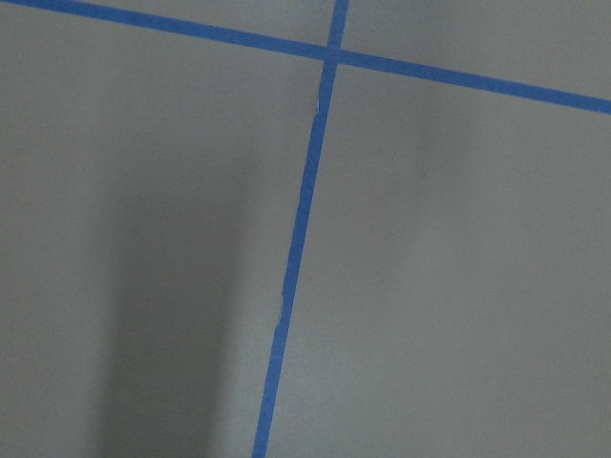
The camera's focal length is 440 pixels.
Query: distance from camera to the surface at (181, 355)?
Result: about 33.2 centimeters
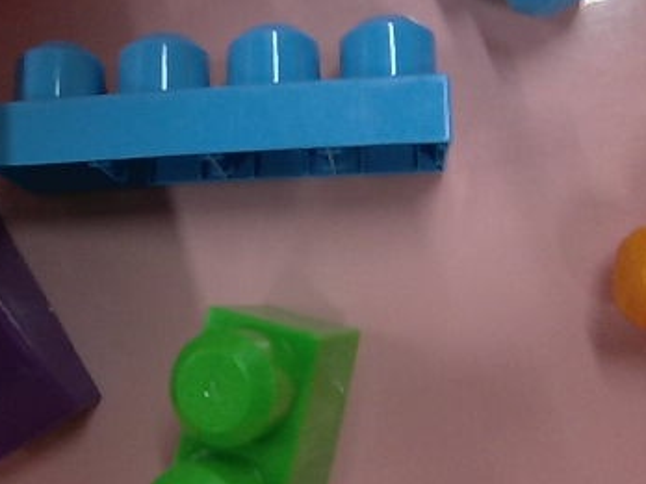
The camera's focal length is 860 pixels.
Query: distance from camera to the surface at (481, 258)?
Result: about 25.3 centimeters
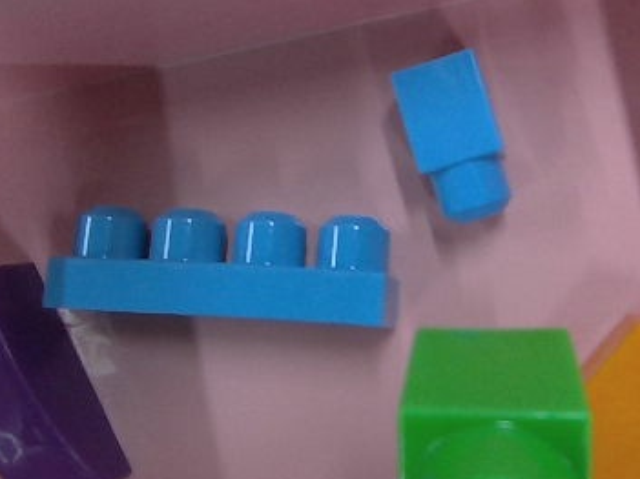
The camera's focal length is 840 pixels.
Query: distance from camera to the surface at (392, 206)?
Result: about 33.0 centimeters
